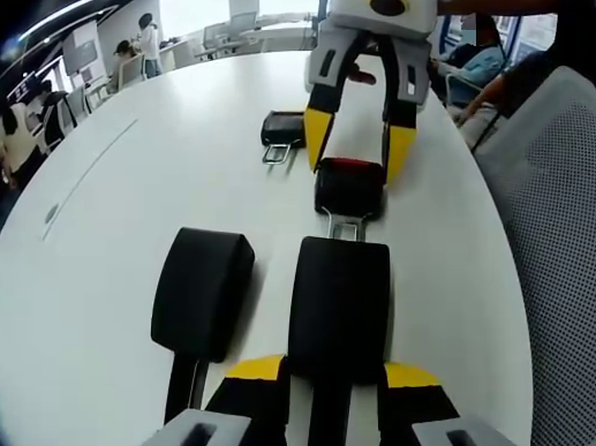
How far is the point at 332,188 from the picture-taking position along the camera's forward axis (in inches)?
6.74

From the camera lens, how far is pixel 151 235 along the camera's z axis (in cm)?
18.7

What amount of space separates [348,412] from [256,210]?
15.5cm

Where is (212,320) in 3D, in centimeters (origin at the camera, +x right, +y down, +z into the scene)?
(-4.6, 5.0, 11.5)

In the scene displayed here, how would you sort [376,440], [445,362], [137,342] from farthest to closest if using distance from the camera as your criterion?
[137,342], [445,362], [376,440]

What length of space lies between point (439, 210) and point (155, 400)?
258mm

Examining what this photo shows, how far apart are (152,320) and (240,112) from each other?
29.0 centimetres

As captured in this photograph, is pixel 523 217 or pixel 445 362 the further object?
pixel 523 217

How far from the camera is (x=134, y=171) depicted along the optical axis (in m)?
0.257

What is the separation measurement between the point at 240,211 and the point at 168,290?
8.9cm

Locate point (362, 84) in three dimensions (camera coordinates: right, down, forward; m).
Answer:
(0.105, -0.247, 0.370)

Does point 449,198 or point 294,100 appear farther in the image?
point 294,100

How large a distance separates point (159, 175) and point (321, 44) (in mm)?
209

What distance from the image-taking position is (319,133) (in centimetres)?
17.9

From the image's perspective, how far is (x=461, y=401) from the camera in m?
0.090

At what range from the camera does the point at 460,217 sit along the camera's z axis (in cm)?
17.5

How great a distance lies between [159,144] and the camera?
289 millimetres

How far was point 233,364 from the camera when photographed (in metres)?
0.121

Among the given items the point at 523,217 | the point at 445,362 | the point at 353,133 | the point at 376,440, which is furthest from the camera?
the point at 353,133

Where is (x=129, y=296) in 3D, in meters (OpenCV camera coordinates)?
(-0.134, 0.053, 0.152)

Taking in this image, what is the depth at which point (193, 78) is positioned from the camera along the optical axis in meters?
0.504

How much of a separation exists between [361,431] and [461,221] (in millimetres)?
175

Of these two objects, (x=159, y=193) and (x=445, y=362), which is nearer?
(x=445, y=362)
